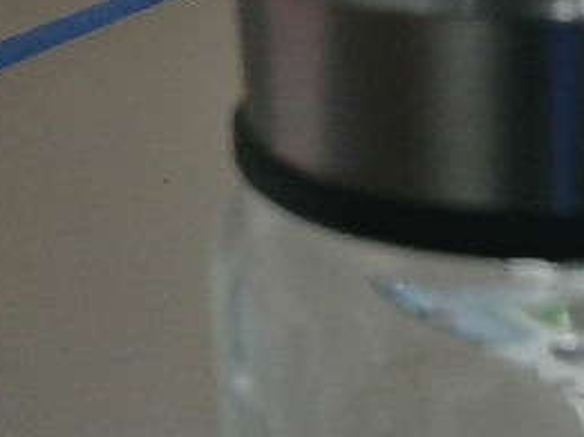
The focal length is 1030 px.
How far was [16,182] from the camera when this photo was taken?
1.212 ft

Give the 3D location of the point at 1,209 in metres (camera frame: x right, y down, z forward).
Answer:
(-0.094, -0.004, 0.358)

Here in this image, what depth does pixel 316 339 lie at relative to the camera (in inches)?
11.70

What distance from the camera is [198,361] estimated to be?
1.325 ft

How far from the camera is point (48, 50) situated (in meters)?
0.416

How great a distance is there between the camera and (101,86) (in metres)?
0.434

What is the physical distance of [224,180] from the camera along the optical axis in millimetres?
477

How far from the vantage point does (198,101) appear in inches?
19.32

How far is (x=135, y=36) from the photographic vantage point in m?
0.471

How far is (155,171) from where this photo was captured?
1.435 ft
